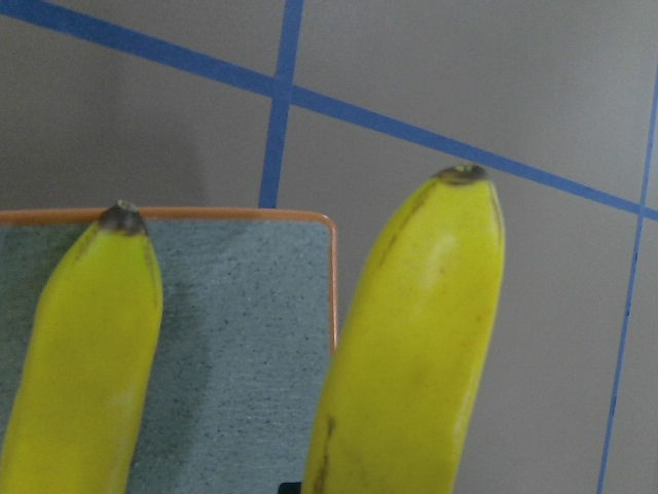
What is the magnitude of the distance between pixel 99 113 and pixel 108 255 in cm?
8.7

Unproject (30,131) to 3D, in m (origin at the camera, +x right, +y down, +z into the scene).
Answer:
(-0.114, -0.045, 0.182)

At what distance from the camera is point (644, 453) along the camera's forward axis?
0.508 meters

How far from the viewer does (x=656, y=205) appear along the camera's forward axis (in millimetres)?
467

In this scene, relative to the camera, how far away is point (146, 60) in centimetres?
20.2

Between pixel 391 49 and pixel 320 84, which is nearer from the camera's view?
pixel 320 84

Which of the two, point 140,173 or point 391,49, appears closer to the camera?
point 140,173

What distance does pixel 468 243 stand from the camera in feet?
0.378

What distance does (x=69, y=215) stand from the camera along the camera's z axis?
0.538 feet

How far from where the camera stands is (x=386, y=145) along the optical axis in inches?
10.87

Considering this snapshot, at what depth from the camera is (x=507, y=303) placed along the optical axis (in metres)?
0.353

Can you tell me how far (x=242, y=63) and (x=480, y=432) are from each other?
29.7 cm

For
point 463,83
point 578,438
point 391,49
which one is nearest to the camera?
point 391,49

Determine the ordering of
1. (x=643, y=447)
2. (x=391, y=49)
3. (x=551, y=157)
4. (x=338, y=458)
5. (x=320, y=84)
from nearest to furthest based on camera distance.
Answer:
(x=338, y=458) → (x=320, y=84) → (x=391, y=49) → (x=551, y=157) → (x=643, y=447)

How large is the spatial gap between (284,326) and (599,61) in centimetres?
35.7

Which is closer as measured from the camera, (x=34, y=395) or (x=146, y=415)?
(x=34, y=395)

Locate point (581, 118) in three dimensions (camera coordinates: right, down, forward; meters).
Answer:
(0.201, -0.104, 0.380)

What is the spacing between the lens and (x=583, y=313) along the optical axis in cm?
41.2

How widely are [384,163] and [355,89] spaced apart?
4.4 cm

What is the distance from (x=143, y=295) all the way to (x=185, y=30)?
0.129 m

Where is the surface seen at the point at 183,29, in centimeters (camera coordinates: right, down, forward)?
(-6.4, -9.6, 20.9)

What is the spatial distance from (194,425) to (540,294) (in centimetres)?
29.1

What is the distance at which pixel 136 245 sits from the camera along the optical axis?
0.462ft
